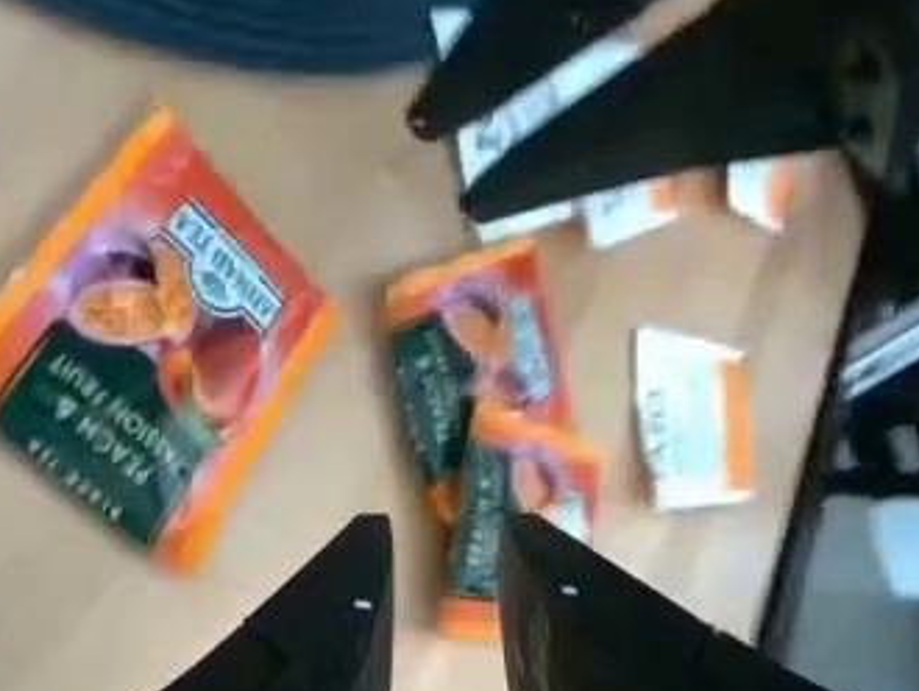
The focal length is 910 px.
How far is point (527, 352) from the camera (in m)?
0.273
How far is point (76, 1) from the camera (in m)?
0.178
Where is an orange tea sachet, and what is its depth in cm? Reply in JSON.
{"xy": [137, 352], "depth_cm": 18.1}
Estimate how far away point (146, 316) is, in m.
0.183
